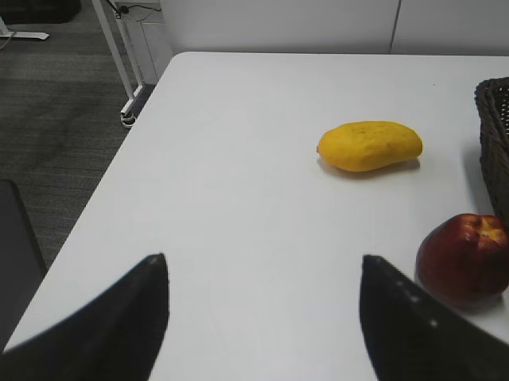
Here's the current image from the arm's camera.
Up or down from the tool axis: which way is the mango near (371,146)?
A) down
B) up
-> A
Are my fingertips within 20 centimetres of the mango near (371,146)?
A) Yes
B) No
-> B
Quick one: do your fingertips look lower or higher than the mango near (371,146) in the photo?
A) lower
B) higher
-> A
